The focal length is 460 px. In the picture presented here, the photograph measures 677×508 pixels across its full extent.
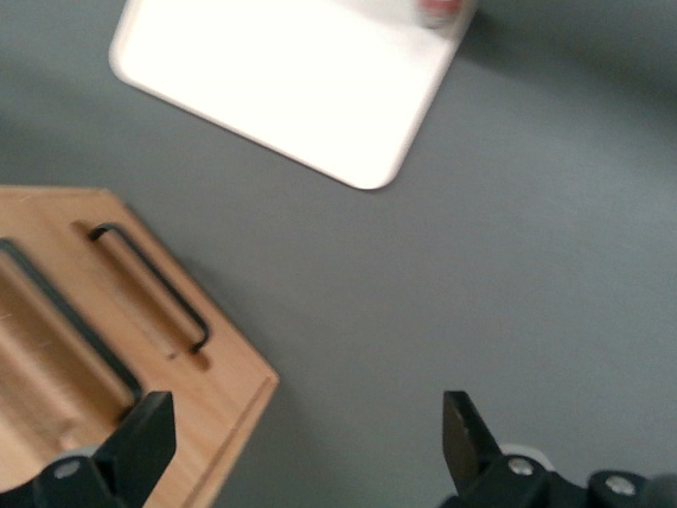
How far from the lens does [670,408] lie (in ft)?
1.93

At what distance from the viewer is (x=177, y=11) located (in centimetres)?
55.6

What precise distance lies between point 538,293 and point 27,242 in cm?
56.2

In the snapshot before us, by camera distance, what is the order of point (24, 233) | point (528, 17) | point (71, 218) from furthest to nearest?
point (528, 17) → point (71, 218) → point (24, 233)

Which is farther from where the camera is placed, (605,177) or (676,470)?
(676,470)

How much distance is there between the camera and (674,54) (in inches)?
20.62

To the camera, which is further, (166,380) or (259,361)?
(259,361)

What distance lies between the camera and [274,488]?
0.65 metres

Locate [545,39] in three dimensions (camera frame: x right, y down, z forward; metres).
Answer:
(0.245, -0.253, 0.531)

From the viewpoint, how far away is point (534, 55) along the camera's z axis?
1.755 ft

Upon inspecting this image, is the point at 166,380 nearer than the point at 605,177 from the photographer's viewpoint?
Yes

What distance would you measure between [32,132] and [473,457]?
0.69 meters

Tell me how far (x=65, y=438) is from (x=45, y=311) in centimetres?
10.6

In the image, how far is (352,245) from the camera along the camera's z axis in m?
0.59

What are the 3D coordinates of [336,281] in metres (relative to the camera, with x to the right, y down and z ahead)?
(-0.003, 0.036, 0.596)

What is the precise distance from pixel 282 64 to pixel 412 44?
159 millimetres

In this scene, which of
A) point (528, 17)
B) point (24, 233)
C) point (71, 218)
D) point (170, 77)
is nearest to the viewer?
point (24, 233)

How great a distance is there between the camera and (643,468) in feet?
1.98

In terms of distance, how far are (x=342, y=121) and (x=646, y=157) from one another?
1.207 ft

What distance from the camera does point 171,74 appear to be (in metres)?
0.57

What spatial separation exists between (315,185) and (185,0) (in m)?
0.28

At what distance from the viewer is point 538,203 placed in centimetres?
56.1

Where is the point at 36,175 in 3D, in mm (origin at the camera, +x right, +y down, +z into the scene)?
(-408, -107, 604)
